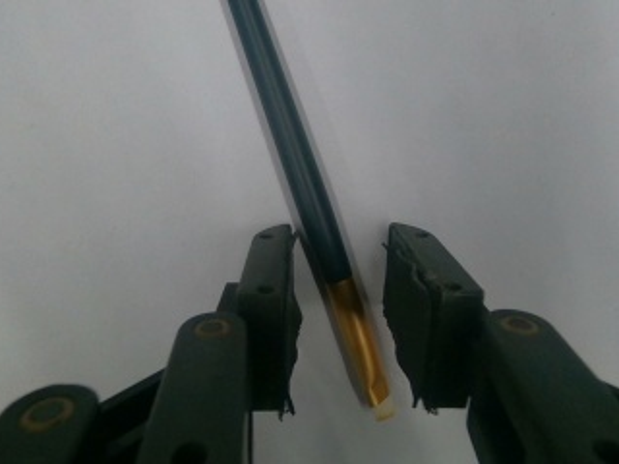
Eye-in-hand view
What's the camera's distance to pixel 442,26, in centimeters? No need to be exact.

The estimated depth of pixel 442,26 from the camera is 10 centimeters.

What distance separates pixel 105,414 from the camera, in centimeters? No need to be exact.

The distance from the camera to pixel 105,414 is 6 centimeters.

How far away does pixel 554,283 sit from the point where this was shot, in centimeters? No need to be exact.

The camera sees pixel 554,283 at a depth of 11 centimeters.

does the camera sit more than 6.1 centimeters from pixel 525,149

Yes

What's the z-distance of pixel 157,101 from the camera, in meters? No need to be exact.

Pixel 157,101 lies at roughly 0.10 meters from the camera.

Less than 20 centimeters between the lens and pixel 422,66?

Yes

